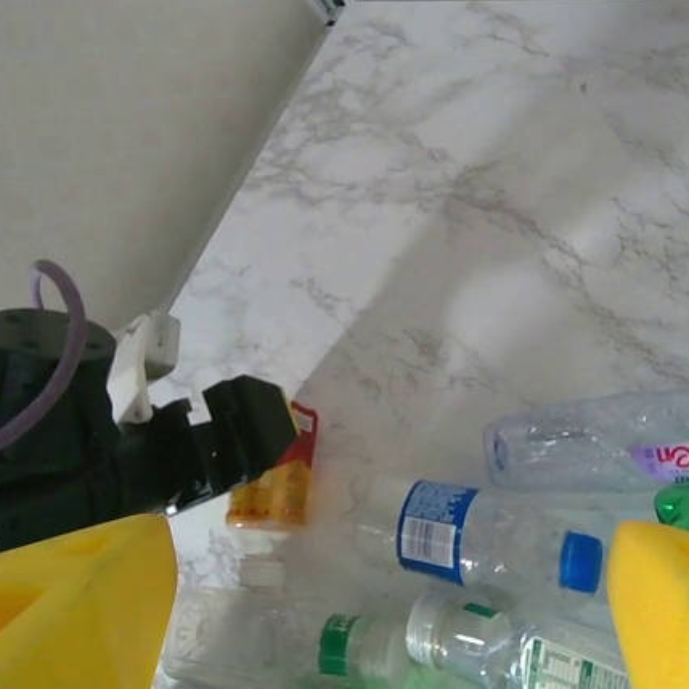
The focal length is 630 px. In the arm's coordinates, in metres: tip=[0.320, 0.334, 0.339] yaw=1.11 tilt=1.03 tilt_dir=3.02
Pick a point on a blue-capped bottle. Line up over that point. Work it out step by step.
Blue-capped bottle: at (458, 535)
Spot straight below the gripper: (680, 630)
Gap right in the picture ≈ -0.102 m
Gap up in the picture ≈ 0.049 m
Picture right, in the arm's axes = (cos(yaw), sin(yaw)) = (cos(1.11), sin(1.11)) = (0.445, 0.896)
Picture up, in the arm's axes = (-sin(yaw), cos(yaw)) = (-0.896, 0.445)
Move = gap right × picture right + gap up × picture up = -0.102 × (0.445, 0.896) + 0.049 × (-0.896, 0.445) = (-0.089, -0.070) m
Target = tip + move = (0.320, 0.334) + (-0.089, -0.070) = (0.231, 0.264) m
Length of the move = √((-0.089)² + (-0.070)²) = 0.113 m
Already lined up (within 0.02 m)? 0.113 ≥ 0.02, so no
